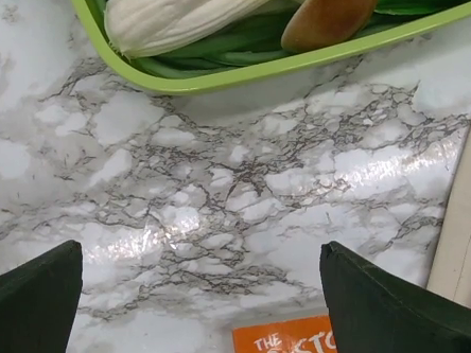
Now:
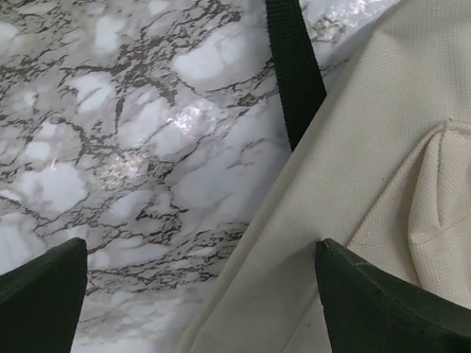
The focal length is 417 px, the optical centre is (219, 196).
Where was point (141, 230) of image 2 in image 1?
[220, 255]
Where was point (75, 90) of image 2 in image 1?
[212, 174]
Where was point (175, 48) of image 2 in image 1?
[268, 170]
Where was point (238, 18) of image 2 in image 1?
[302, 166]
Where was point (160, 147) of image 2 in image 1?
[246, 215]
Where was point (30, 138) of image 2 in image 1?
[179, 189]
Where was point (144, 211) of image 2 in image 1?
[226, 245]
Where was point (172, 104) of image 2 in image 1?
[259, 195]
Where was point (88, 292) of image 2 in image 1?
[176, 282]
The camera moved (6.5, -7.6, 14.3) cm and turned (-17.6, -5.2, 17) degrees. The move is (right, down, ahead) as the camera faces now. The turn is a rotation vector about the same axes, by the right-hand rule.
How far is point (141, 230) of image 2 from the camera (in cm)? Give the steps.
In image 1: (220, 255)
Lens distortion: small
With the camera's turn undone = (220, 255) rotated by (17.6, 5.2, -17) degrees = (256, 119)
Shift in x = 256 − 141 = 115 px
Pixels from centre = 256 − 219 = 37 px
Depth = (focal length × move right − pixels from centre × move ahead) ÷ shift = (417 × 6.5 − 37 × 14.3) ÷ 115 = (2710.5 − 529.1) ÷ 115 = 2181.4 ÷ 115 = 19.0 cm
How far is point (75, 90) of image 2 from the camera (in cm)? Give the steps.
In image 1: (212, 174)
Lens distortion: small
With the camera's turn undone = (212, 174) rotated by (17.6, 5.2, -17) degrees = (224, 38)
Shift in x = 224 − 75 = 149 px
Pixels from centre = 224 − 219 = 5 px
Depth = (focal length × move right − pixels from centre × move ahead) ÷ shift = (417 × 6.5 − 5 × 14.3) ÷ 149 = (2710.5 − 71.5) ÷ 149 = 2639 ÷ 149 = 17.7 cm
